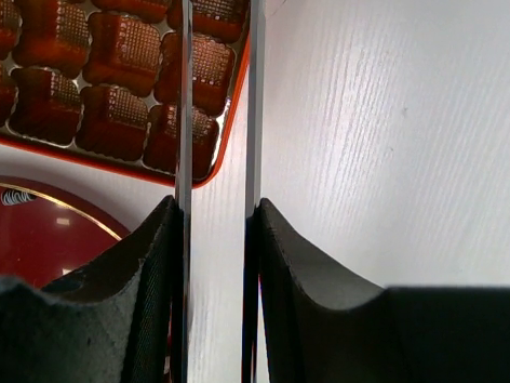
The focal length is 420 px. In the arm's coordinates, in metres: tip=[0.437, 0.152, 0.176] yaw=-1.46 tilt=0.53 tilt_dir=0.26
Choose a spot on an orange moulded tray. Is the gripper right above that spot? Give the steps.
Orange moulded tray: pixel (47, 8)
Going straight down, the gripper lands at: (236, 124)
Error right in the image ≈ -0.117 m
Error up in the image ≈ 0.062 m
Image right, in the arm's axes = (cos(yaw), sin(yaw)) = (cos(-1.46), sin(-1.46)) = (0.111, -0.994)
Image up, in the arm's axes = (-sin(yaw), cos(yaw)) = (0.994, 0.111)
Move = error right × image right + error up × image up = -0.117 × (0.111, -0.994) + 0.062 × (0.994, 0.111) = (0.049, 0.123) m
Target = tip + move = (0.437, 0.152) + (0.049, 0.123) = (0.486, 0.275) m
Distance to move = √(0.049² + 0.123²) = 0.132 m
Lined up (within 0.02 m)? 0.132 ≥ 0.02, so no
